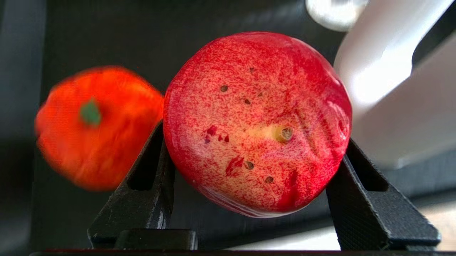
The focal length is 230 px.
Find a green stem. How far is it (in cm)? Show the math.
Pixel: (96, 124)
Edges: (85, 103), (95, 126)
Size in the image = √((95 − 85)² + (126 − 103)²) = 25 px
Real size ≈ 1.6 cm
Depth = focal length × real size ÷ size in the image = 230 × 1.6 ÷ 25 = 14.7 cm
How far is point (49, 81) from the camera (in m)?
0.202
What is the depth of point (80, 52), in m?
0.210
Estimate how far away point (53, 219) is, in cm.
17.8
